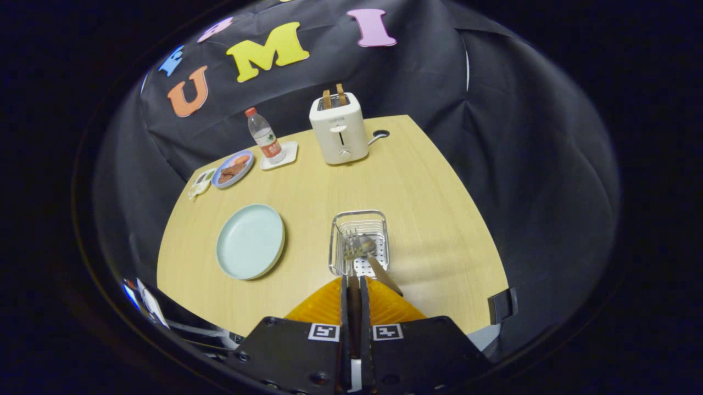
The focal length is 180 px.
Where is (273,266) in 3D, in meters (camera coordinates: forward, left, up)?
(0.301, 0.165, -0.149)

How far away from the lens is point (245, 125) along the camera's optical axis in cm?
66.9

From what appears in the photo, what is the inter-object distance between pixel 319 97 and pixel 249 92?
1.137ft

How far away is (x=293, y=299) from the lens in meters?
0.25

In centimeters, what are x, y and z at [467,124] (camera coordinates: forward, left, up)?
(69.9, -57.6, 45.5)

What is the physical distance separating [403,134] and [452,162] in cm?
62.3

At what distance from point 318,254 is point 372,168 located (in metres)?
0.28

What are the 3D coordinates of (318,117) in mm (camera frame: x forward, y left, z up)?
(356, 88, 220)

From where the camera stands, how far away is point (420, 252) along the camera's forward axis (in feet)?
0.92

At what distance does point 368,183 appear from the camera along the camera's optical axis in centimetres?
41.7

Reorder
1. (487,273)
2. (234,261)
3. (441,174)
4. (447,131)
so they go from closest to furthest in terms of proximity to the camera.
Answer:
1. (487,273)
2. (234,261)
3. (441,174)
4. (447,131)

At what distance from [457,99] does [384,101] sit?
0.39 m

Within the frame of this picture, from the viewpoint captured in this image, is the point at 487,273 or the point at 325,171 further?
the point at 325,171

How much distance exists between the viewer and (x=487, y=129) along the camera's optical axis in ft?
1.87

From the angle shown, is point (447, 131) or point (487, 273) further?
point (447, 131)

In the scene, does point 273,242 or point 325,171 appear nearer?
point 273,242

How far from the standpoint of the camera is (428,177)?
40.1cm

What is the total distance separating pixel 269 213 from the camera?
1.246 ft

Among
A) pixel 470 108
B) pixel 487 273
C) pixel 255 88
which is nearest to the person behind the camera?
pixel 487 273

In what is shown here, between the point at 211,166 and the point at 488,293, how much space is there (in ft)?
3.70

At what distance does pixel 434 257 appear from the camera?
0.883 ft

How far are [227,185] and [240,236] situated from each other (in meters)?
0.27

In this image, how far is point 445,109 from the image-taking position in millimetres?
702
